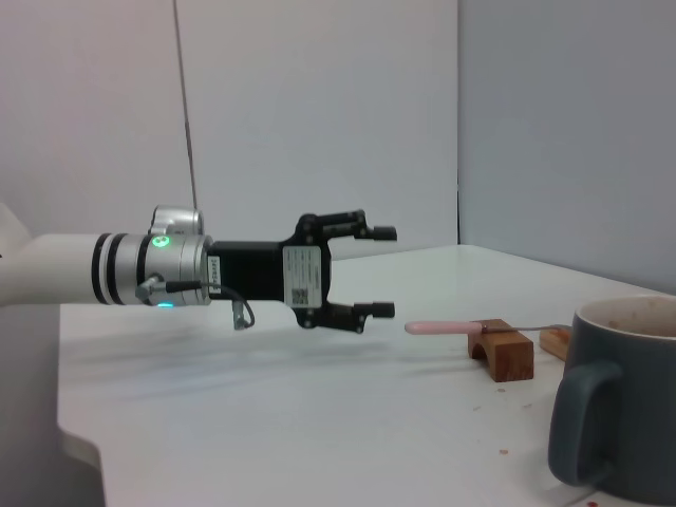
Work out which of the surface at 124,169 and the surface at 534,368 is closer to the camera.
The surface at 534,368.
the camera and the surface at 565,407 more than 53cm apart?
No.
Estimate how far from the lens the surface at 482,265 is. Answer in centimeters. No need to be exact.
Roughly 87cm.
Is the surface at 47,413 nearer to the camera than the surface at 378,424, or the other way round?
The surface at 378,424.
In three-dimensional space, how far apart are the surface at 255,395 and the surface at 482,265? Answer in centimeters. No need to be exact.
Roughly 48cm.
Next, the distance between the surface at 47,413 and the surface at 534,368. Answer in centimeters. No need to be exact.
Roughly 63cm.
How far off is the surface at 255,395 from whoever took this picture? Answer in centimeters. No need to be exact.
Roughly 47cm.
